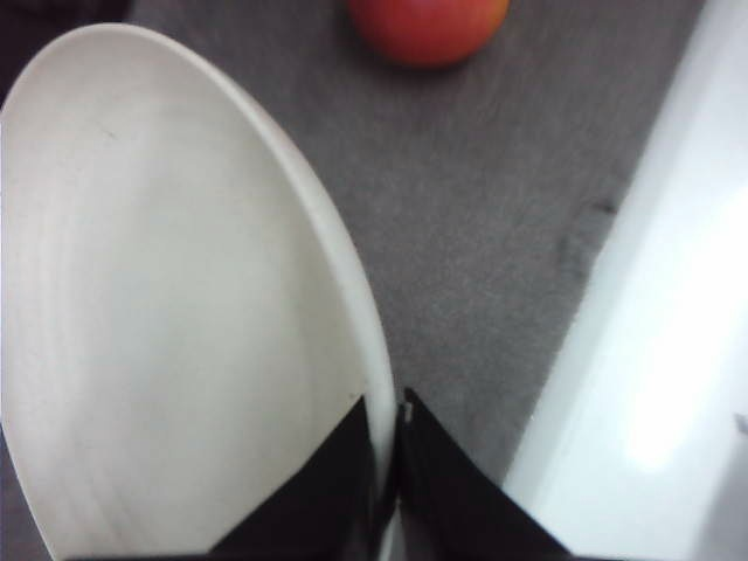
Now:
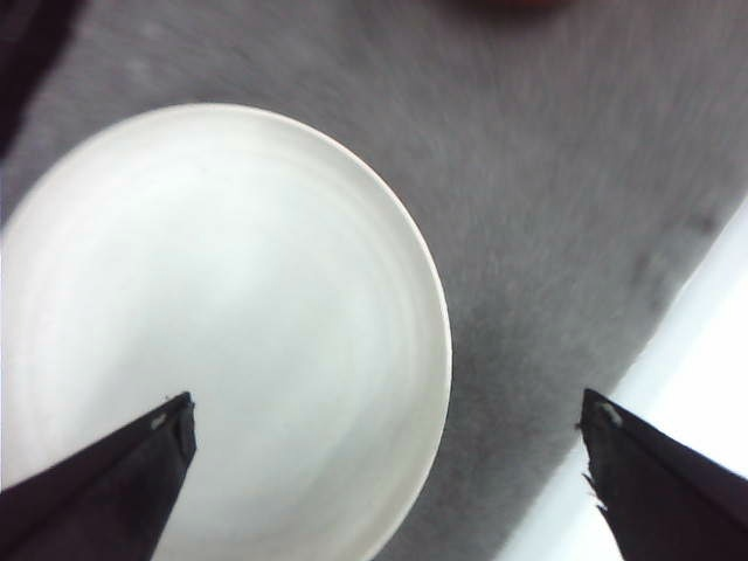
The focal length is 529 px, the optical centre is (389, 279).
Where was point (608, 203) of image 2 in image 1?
[529, 204]
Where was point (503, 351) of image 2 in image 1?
[469, 333]
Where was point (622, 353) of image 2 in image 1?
[561, 318]
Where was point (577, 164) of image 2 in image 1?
[500, 178]
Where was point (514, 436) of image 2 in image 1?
[490, 399]
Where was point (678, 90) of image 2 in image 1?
[565, 109]
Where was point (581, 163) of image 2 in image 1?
[503, 177]
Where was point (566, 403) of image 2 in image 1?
[526, 365]
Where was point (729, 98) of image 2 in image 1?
[605, 109]
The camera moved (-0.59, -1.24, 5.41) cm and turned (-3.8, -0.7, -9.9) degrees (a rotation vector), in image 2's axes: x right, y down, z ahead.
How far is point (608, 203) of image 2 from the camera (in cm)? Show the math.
In image 1: (529, 204)
Lens distortion: small
With the camera's turn undone = (529, 204) rotated by (3.8, 0.7, 9.9) degrees = (551, 194)
Shift in x = 551 - 608 = -57 px
Pixels from centre = 551 - 389 = 162 px
Depth = (focal length * move right - pixels from centre * move ahead) / shift = (529 * (-0.59) - 162 * 5.41) / (-57) = (-312.11 - 876.42) / (-57) = -1188.53 / (-57) = 20.9 cm
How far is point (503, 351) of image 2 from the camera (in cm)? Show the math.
In image 1: (469, 333)
Lens distortion: small
With the camera's turn undone = (469, 333) rotated by (3.8, 0.7, 9.9) degrees = (468, 311)
Shift in y = 311 - 351 = -40 px
Pixels from centre = 311 - 279 = 32 px
Depth = (focal length * move down - pixels from centre * move ahead) / shift = (529 * (-1.24) - 32 * 5.41) / (-40) = (-655.96 - 173.12) / (-40) = -829.08 / (-40) = 20.7 cm
